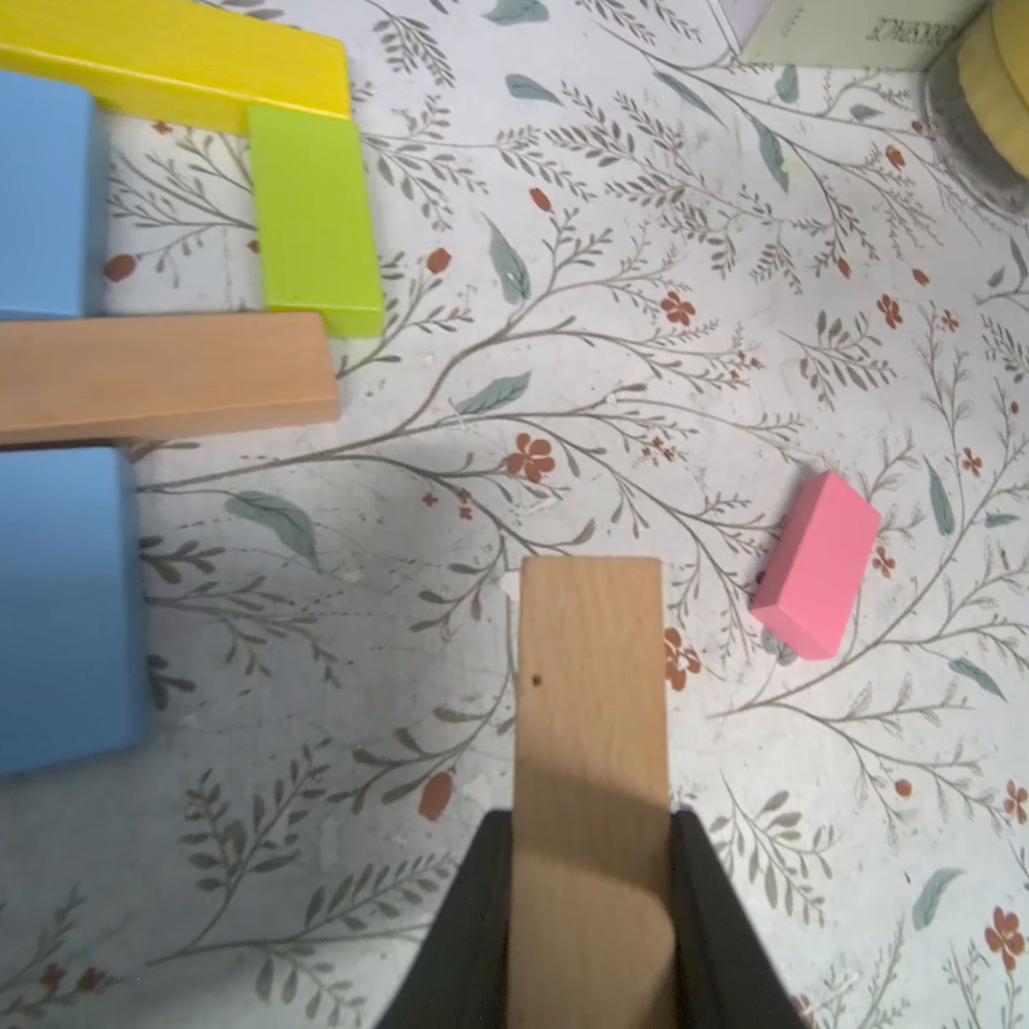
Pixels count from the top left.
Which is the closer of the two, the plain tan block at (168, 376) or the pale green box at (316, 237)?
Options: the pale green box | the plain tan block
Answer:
the plain tan block
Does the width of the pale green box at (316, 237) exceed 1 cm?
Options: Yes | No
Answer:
Yes
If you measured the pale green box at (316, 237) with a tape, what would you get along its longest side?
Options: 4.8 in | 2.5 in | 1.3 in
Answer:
2.5 in
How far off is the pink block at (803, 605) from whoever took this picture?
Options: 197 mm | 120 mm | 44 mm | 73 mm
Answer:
197 mm
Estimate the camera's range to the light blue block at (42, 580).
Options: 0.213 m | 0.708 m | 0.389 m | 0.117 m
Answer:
0.117 m
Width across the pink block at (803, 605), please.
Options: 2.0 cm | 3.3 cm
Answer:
3.3 cm
